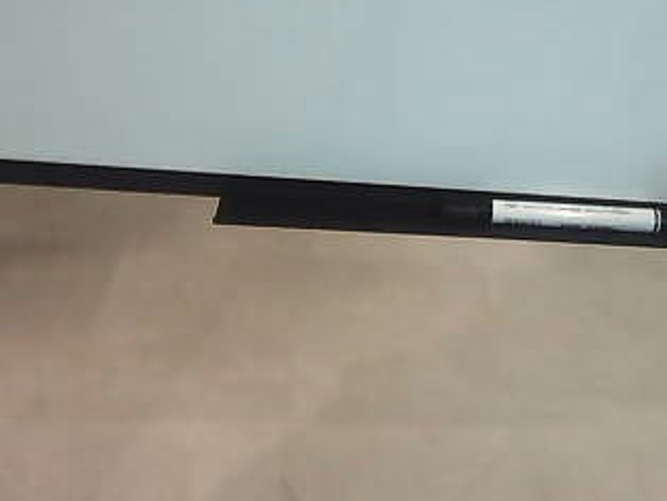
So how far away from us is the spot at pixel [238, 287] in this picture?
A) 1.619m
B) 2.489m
A
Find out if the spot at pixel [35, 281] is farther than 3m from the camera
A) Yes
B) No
B
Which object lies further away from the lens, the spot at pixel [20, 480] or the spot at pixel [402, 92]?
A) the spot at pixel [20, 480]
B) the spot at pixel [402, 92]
A
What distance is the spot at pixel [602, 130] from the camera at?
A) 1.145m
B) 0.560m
B
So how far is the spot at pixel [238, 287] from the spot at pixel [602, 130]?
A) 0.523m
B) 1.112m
B
